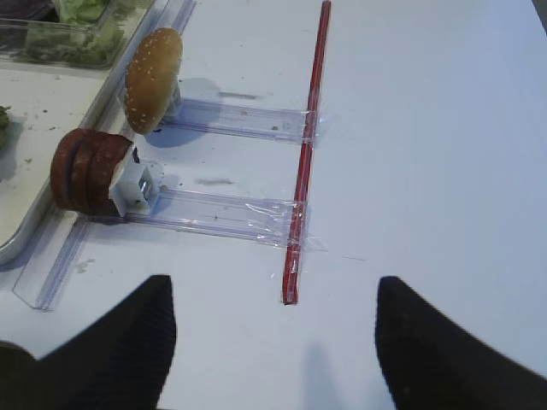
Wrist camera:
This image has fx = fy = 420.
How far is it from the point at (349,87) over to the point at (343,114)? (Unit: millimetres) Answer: 42
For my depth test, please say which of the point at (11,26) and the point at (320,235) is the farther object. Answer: point at (11,26)
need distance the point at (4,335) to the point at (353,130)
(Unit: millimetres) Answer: 321
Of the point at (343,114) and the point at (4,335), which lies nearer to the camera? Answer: point at (4,335)
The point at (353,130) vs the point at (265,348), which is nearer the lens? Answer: point at (265,348)
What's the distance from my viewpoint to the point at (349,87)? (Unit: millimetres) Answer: 436
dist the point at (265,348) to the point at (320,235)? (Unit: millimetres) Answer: 96
